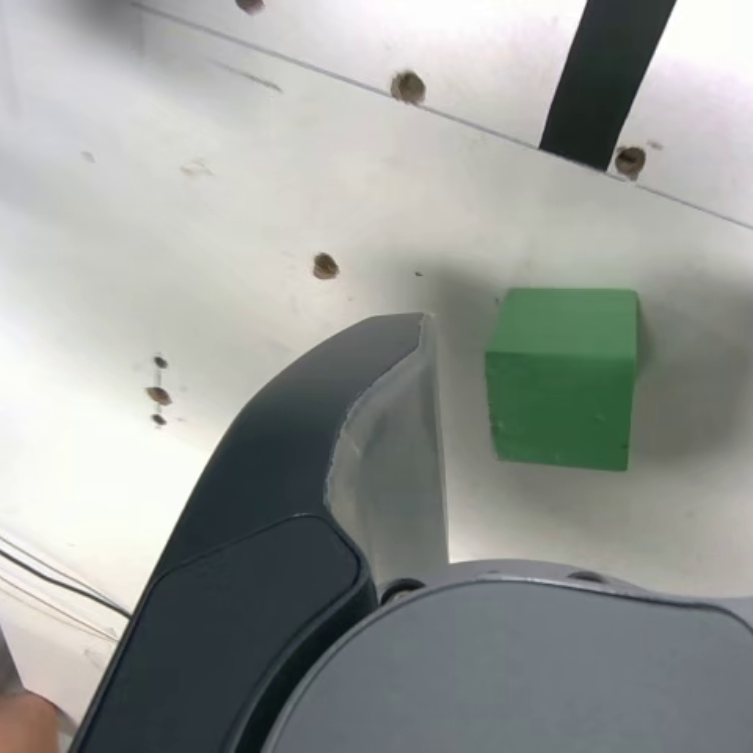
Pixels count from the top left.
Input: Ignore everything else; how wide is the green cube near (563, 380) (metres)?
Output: around 0.040 m
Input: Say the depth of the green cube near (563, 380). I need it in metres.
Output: around 0.165 m
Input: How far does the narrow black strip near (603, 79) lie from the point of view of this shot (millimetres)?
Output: around 156 mm
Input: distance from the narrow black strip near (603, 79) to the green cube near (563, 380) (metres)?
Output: around 0.078 m
